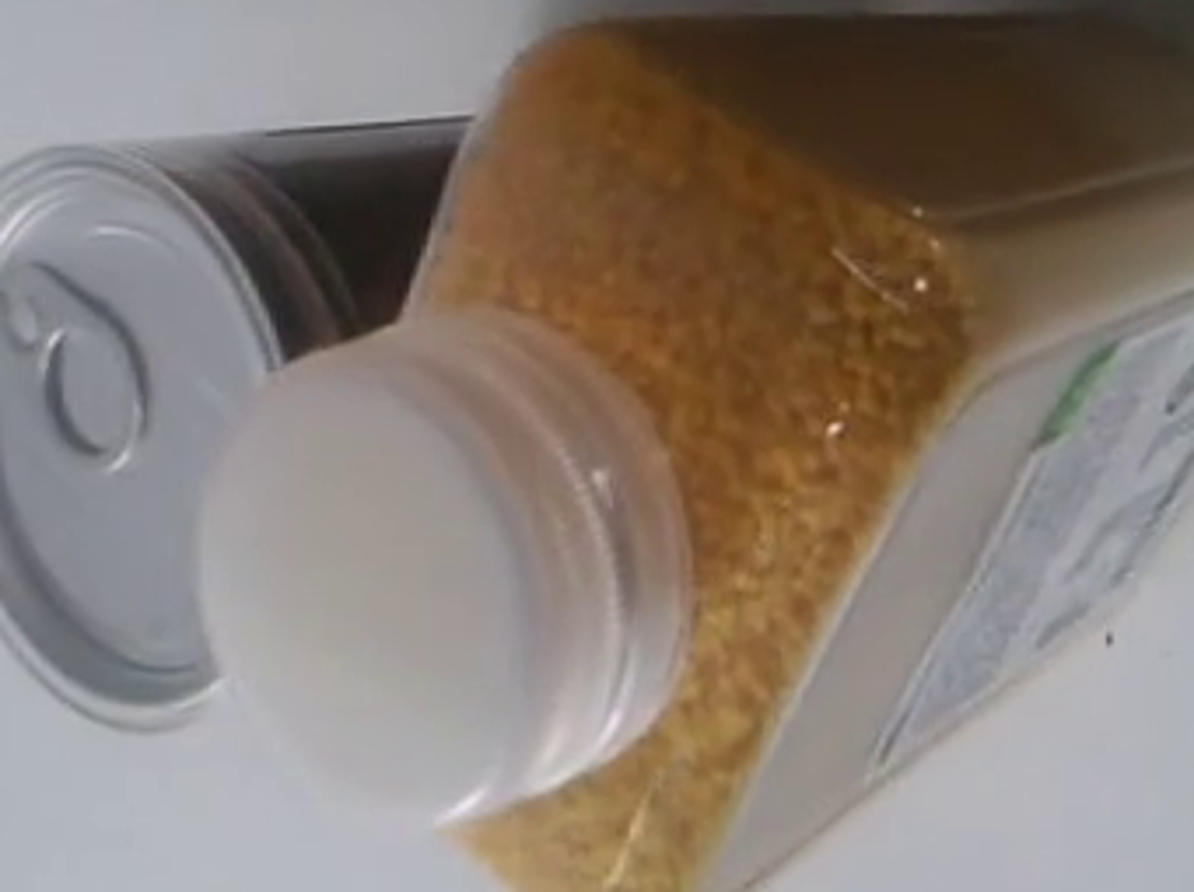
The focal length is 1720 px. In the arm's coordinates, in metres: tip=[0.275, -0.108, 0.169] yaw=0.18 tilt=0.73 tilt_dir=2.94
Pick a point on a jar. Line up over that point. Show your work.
Jar: pixel (824, 351)
Where the gripper would land: (882, 631)
Offset right in the image ≈ -0.003 m
Offset up in the image ≈ 0.025 m
Image right, in the arm's axes = (cos(yaw), sin(yaw)) = (cos(0.18), sin(0.18)) = (0.984, 0.179)
Image up, in the arm's axes = (-sin(yaw), cos(yaw)) = (-0.179, 0.984)
Move = offset right × image right + offset up × image up = -0.003 × (0.984, 0.179) + 0.025 × (-0.179, 0.984) = (-0.007, 0.024) m
Target = tip + move = (0.275, -0.108) + (-0.007, 0.024) = (0.268, -0.084) m
Length of the move = √((-0.007)² + 0.024²) = 0.025 m
Lined up to begin with (within 0.02 m)? 0.025 ≥ 0.02, so no
